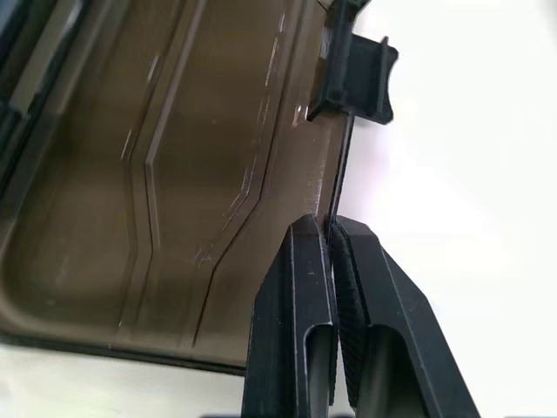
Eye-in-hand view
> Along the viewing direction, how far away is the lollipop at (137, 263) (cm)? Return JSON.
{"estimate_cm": null}
> Depth estimate for the point at (120, 298), please. I need it in cm. Return JSON.
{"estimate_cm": 10.1}
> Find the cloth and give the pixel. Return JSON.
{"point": null}
> So how far away from us is the point at (126, 286) in this picture (cm)? Return JSON.
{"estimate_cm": 10.2}
> Do you have the lid in sight? Return JSON.
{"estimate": true}
